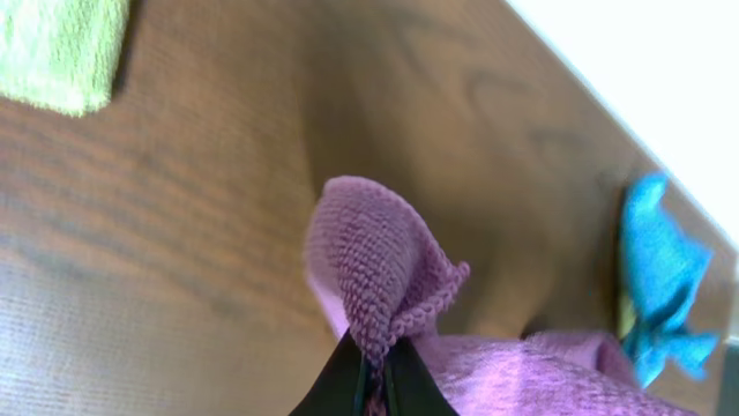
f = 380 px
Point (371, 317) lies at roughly 8.6 cm from the camera.
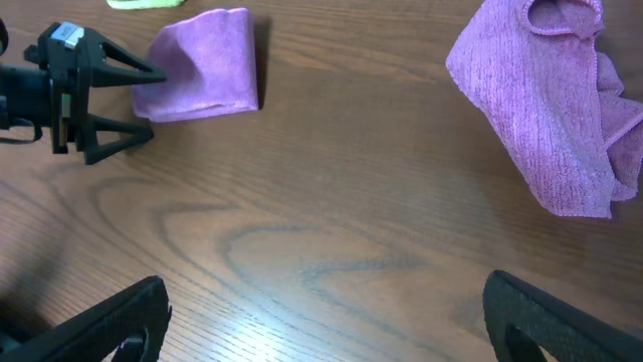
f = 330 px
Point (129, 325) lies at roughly 8.1 cm from the camera.
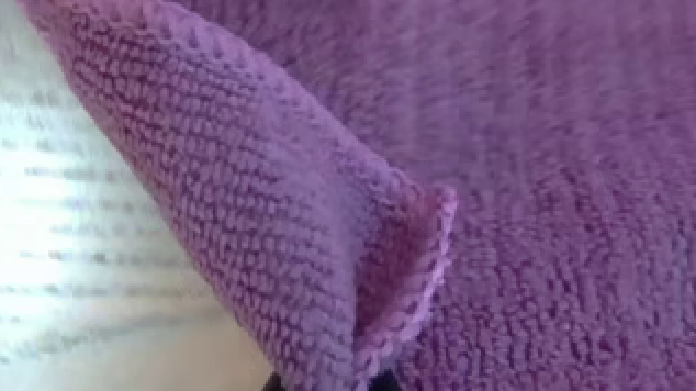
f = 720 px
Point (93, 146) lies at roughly 14.6 cm from the camera.
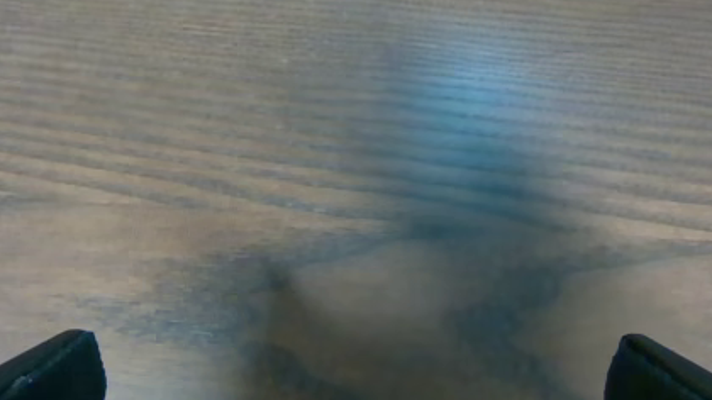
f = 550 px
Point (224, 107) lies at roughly 21.2 cm from the camera.
